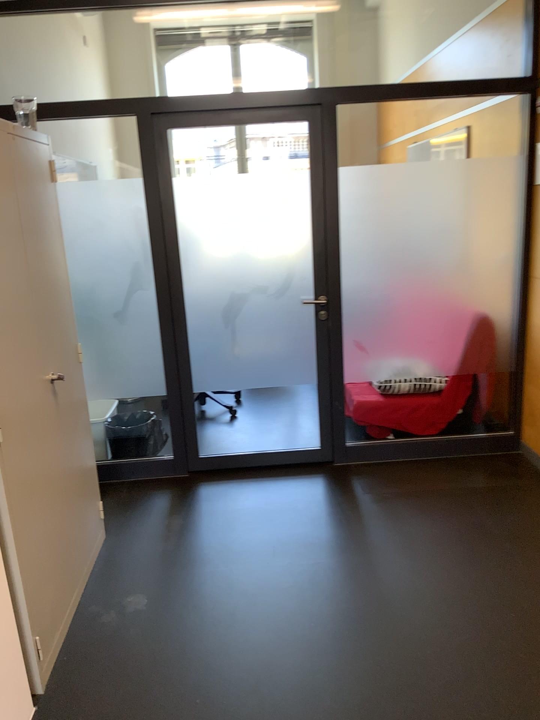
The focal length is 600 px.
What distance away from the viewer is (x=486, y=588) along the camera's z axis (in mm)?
2426

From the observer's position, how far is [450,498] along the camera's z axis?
125 inches

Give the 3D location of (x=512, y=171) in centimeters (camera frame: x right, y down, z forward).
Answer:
(137, -101, 336)

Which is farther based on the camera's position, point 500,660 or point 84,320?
point 84,320

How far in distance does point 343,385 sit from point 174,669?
76.3 inches

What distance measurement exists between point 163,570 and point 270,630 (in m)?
0.63

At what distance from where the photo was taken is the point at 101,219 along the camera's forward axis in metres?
3.29

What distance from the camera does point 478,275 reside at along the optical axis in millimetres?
3471

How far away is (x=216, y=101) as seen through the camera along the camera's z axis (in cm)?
316

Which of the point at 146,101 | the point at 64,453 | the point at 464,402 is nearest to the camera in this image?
the point at 64,453

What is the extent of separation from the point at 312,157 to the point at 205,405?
1547mm

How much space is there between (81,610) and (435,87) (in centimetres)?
306

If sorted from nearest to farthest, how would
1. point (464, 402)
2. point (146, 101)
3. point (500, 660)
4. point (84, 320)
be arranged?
1. point (500, 660)
2. point (146, 101)
3. point (84, 320)
4. point (464, 402)

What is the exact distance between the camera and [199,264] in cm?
340

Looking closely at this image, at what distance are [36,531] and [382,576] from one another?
1.41 meters

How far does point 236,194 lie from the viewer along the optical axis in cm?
332

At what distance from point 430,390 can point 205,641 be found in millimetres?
2084

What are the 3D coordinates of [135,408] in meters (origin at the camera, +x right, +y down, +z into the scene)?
(-0.86, 0.36, 3.84)

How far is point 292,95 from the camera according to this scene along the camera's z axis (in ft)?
10.4

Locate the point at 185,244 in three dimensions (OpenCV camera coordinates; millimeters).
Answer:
(-469, -606, 3371)

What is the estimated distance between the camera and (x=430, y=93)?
10.5 ft

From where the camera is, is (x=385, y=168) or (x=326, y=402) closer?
(x=385, y=168)

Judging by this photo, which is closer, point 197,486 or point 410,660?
point 410,660
